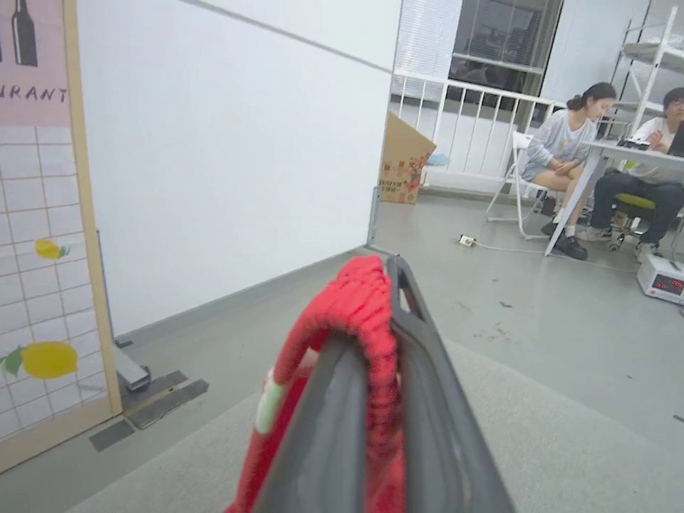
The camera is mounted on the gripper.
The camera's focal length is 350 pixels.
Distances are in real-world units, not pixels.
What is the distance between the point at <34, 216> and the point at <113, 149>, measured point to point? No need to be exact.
about 1 foot
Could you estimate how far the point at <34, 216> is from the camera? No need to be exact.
about 2 feet
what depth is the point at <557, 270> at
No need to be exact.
about 6 feet
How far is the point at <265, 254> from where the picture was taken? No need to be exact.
about 4 feet
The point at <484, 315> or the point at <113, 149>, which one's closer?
the point at <113, 149>
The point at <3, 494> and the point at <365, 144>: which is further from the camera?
the point at <365, 144>
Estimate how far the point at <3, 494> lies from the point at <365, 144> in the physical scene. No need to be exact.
about 5 feet
